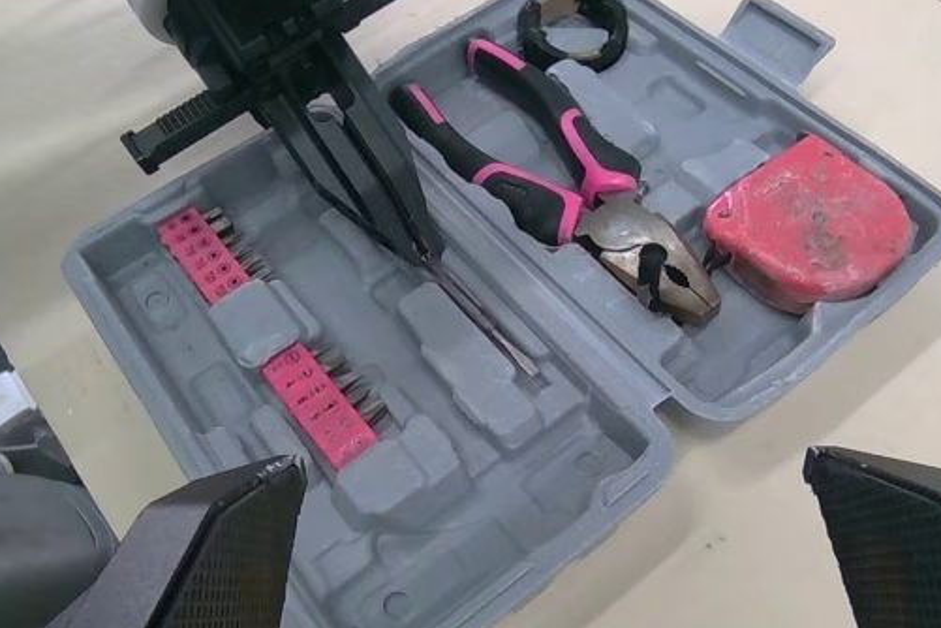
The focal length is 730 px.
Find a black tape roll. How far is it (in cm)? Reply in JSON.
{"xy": [562, 2], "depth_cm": 30.4}
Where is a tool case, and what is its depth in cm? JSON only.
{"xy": [500, 472], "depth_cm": 22.5}
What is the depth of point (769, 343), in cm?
24.3
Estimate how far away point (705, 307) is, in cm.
23.6
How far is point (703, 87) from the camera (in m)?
0.299
